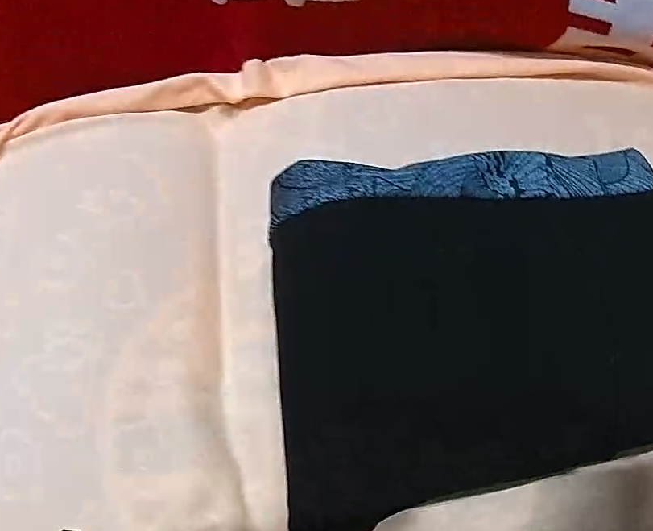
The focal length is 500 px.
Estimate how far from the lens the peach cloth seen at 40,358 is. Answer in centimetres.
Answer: It's roughly 32.3 cm from the lens.
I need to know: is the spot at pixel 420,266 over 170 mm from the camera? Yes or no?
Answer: yes
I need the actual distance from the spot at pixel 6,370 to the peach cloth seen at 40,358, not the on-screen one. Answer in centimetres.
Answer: Straight line: 3.2 cm.
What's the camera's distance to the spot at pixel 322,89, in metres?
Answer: Looks like 0.451 m.
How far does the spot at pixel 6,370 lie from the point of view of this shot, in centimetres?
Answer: Its depth is about 31.6 cm.
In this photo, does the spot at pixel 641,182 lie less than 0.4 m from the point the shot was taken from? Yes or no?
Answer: yes
